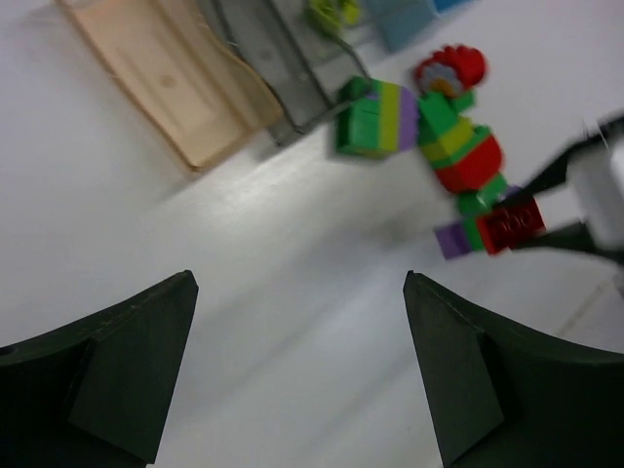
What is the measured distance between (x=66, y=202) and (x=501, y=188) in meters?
0.397

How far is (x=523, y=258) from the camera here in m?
0.444

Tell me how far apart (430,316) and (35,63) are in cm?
32.8

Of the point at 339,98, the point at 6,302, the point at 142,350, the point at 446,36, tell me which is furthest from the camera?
the point at 446,36

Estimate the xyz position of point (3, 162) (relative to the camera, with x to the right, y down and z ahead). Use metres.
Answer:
(-0.223, -0.052, 0.270)

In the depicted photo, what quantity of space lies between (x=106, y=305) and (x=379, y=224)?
0.814ft

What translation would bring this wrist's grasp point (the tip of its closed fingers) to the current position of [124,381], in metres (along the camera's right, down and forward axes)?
(-0.042, 0.019, -0.054)

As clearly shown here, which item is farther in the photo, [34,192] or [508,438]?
[34,192]

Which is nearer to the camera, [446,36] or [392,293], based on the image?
[392,293]

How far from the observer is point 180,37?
0.315m

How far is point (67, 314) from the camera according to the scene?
282mm

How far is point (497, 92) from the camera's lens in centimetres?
43.7

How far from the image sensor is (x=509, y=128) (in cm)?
44.2

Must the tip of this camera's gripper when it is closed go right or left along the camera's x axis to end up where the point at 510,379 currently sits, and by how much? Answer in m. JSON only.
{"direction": "right", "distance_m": 0.043}

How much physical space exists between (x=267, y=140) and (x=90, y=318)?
263mm

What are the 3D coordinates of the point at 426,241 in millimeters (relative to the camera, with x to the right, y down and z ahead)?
(115, 7, 397)

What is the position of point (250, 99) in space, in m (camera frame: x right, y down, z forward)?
(-0.057, -0.116, 0.329)

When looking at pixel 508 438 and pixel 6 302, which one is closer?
pixel 508 438

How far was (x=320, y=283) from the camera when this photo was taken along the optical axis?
35.3 cm

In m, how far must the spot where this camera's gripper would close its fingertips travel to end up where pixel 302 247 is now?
0.199

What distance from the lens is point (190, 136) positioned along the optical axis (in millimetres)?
316

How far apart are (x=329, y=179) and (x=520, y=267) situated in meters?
0.256

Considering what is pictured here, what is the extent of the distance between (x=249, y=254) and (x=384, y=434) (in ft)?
0.729

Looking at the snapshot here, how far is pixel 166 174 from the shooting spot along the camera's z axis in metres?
0.309

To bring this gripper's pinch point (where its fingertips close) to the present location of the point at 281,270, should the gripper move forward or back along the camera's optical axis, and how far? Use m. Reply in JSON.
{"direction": "forward", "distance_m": 0.192}

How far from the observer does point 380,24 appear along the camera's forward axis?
0.379 meters

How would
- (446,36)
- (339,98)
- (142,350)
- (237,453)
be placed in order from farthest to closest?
(446,36) → (339,98) → (237,453) → (142,350)
